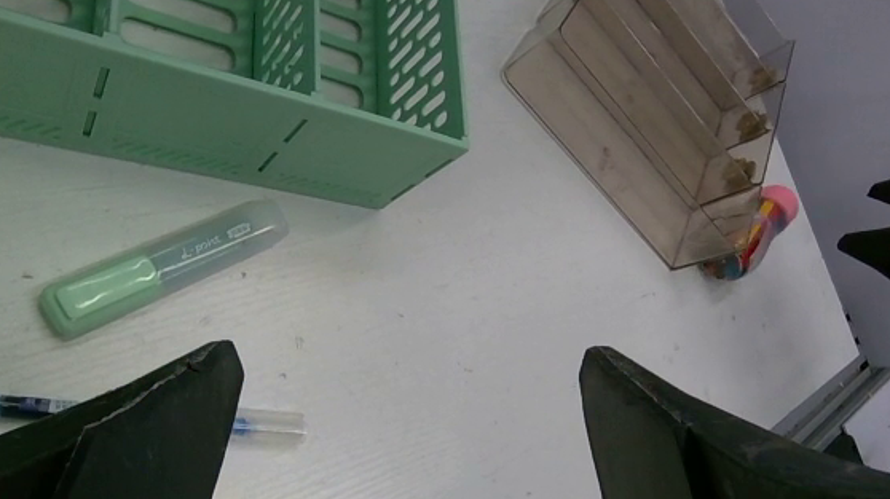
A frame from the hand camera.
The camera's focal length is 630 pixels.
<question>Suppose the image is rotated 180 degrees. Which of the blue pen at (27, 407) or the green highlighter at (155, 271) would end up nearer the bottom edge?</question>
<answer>the green highlighter</answer>
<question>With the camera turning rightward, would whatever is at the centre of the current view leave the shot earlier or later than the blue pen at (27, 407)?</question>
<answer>later</answer>
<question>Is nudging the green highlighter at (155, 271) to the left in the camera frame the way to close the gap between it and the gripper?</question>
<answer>no</answer>
